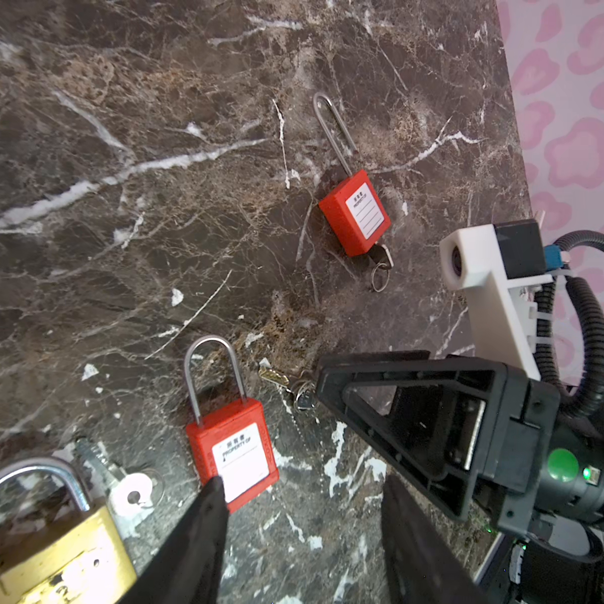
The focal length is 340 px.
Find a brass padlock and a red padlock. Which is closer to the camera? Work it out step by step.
Brass padlock: at (71, 564), depth: about 13.9 cm
Red padlock: at (229, 437), depth: about 17.8 cm
Depths: 13.9 < 17.8
Answer: brass padlock
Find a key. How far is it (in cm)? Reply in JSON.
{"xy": [299, 384], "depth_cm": 23.0}
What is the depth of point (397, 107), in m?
0.309
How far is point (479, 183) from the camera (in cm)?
39.6
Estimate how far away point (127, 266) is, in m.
0.171
